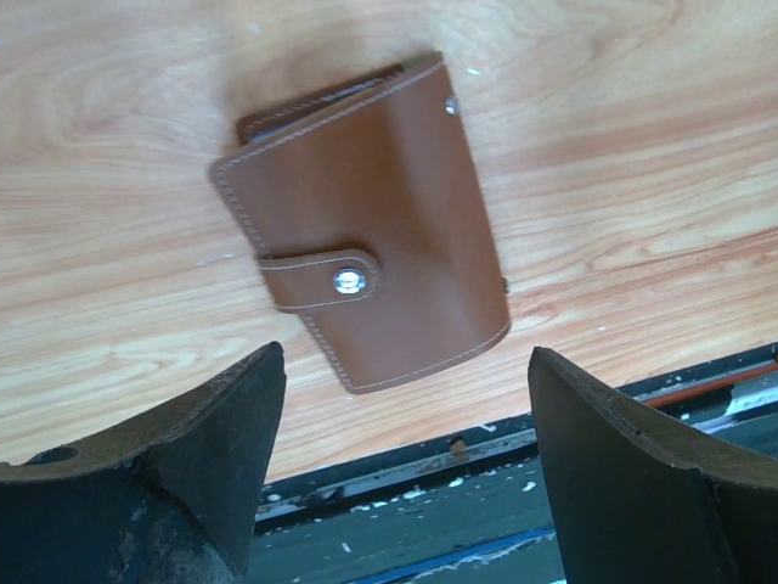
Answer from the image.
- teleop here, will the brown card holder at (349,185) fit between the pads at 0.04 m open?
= No
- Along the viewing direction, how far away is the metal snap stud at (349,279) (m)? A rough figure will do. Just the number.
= 0.18
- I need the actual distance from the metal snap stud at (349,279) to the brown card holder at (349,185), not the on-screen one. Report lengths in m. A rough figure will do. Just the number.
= 0.03
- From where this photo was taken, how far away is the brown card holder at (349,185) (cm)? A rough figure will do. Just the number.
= 17
